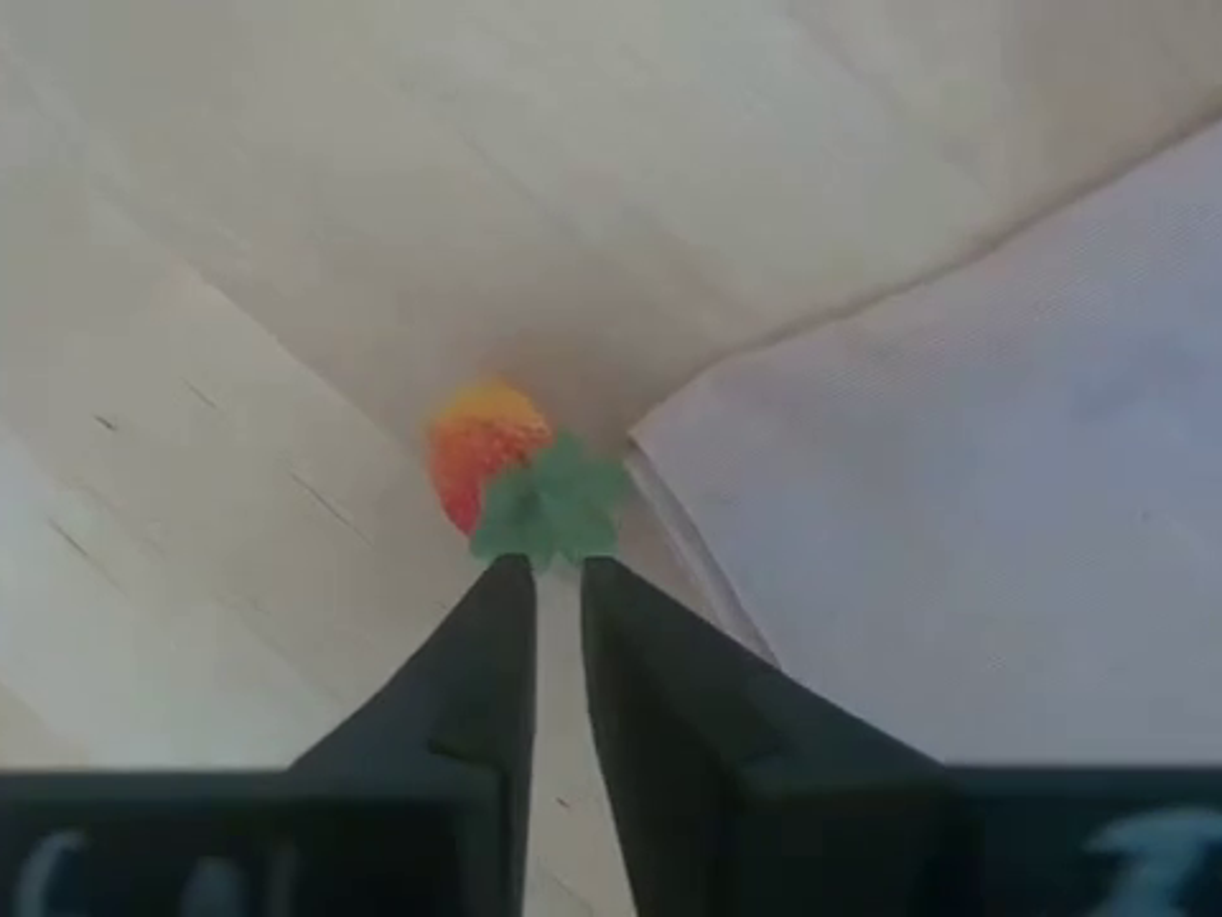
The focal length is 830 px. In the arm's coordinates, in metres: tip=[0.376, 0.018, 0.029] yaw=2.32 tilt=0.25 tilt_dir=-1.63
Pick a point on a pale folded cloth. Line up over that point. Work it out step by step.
Pale folded cloth: pixel (1006, 459)
Going straight down, the gripper lands at: (594, 531)
Offset right in the image ≈ 0.062 m
Offset up in the image ≈ 0.016 m
Image right, in the arm's axes = (cos(yaw), sin(yaw)) = (cos(2.32), sin(2.32)) = (-0.681, 0.732)
Image up, in the arm's axes = (-sin(yaw), cos(yaw)) = (-0.732, -0.681)
Move = offset right × image right + offset up × image up = 0.062 × (-0.681, 0.732) + 0.016 × (-0.732, -0.681) = (-0.054, 0.034) m
Target = tip + move = (0.376, 0.018) + (-0.054, 0.034) = (0.322, 0.052) m
Distance to move = √((-0.054)² + 0.034²) = 0.064 m
Lined up to begin with (within 0.02 m)? 0.064 ≥ 0.02, so no
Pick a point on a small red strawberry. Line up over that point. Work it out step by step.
Small red strawberry: pixel (484, 452)
Going straight down, the gripper lands at: (594, 531)
Offset right in the image ≈ -0.017 m
Offset up in the image ≈ 0.016 m
Image right, in the arm's axes = (cos(yaw), sin(yaw)) = (cos(2.32), sin(2.32)) = (-0.681, 0.732)
Image up, in the arm's axes = (-sin(yaw), cos(yaw)) = (-0.732, -0.681)
Move = offset right × image right + offset up × image up = -0.017 × (-0.681, 0.732) + 0.016 × (-0.732, -0.681) = (0.000, -0.023) m
Target = tip + move = (0.376, 0.018) + (0.000, -0.023) = (0.376, -0.005) m
Distance to move = √(0.000² + (-0.023)²) = 0.023 m
Lined up to begin with (within 0.02 m)? 0.023 ≥ 0.02, so no
